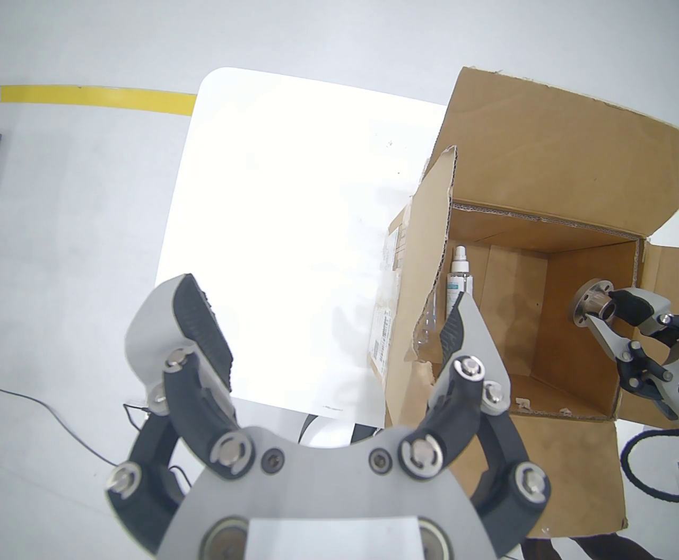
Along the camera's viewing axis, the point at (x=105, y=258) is 1.07 m out.
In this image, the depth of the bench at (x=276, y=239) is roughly 0.45 m.
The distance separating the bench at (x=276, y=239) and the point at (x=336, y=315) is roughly 0.17 m.
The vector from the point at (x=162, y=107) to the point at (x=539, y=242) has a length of 1.47 m.
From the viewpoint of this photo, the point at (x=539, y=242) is 0.38 m away.
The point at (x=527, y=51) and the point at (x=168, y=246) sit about 1.69 m from each other.
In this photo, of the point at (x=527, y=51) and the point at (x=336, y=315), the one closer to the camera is the point at (x=336, y=315).
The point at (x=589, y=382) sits 0.32 m from the camera.
